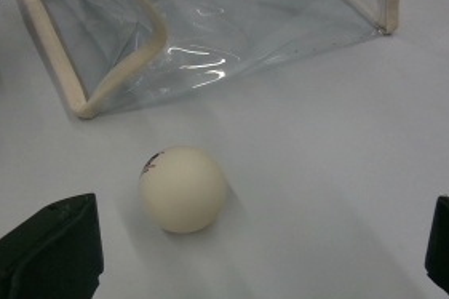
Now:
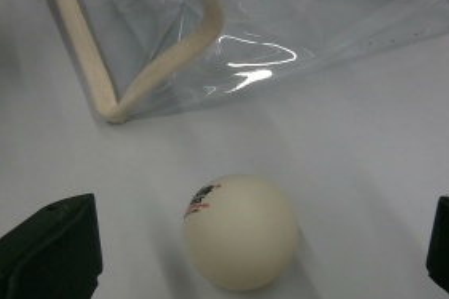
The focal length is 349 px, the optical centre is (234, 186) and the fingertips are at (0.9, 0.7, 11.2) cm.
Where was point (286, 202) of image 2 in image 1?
[216, 164]
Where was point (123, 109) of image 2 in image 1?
[92, 107]
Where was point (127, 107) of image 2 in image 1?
[94, 105]
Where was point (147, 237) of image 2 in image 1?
[113, 202]
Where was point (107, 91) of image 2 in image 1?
[78, 94]
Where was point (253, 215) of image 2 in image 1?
[191, 172]
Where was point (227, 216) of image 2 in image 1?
[170, 172]
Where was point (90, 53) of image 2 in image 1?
[63, 64]
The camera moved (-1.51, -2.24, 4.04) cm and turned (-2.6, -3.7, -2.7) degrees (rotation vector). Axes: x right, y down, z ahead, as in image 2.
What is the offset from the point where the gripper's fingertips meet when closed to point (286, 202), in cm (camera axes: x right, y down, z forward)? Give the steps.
Match in image 1: (216, 164)
Lens distortion: small
With the camera's turn undone = (216, 164) rotated by (2.6, 3.7, 2.7) degrees = (240, 148)
Shift in y = 148 - 202 = -54 px
Pixels from centre = 148 - 186 = -38 px
Depth = (focal length · move down - pixels from centre · move ahead) / shift = (349 · (-2.24) - (-38) · 4.04) / (-54) = (-781.76 - (-153.52)) / (-54) = -628.24 / (-54) = 11.6 cm
Right of the camera = (x - centre x) · depth / focal length = (286 - 234) · 11.6 / 349 = 1.7 cm
Down from the camera = (y - centre y) · depth / focal length = (202 - 186) · 11.6 / 349 = 0.5 cm
Offset = (right, down, depth) - fingertips = (1.7, 0.5, 11.6) - (0.9, 0.7, 11.2) = (0.8, -0.2, 0.4) cm
Between the fingers? yes
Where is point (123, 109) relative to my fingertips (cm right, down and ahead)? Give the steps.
Match in image 1: (92, 107)
Lens distortion: small
With the camera's turn undone = (92, 107) rotated by (2.6, 3.7, 2.7) degrees = (120, 86)
Shift in y = 86 - 109 = -23 px
Pixels from centre = 86 - 186 = -100 px
Depth = (focal length · move down - pixels from centre · move ahead) / shift = (349 · (-2.24) - (-100) · 4.04) / (-23) = (-781.76 - (-404)) / (-23) = -377.76 / (-23) = 16.4 cm
Right of the camera = (x - centre x) · depth / focal length = (123 - 234) · 16.4 / 349 = -5.2 cm
Down from the camera = (y - centre y) · depth / focal length = (109 - 186) · 16.4 / 349 = -3.6 cm
Offset = (right, down, depth) - fingertips = (-5.2, -3.6, 16.4) - (0.9, 0.7, 11.2) = (-6.1, -4.3, 5.2) cm
Between the fingers? no
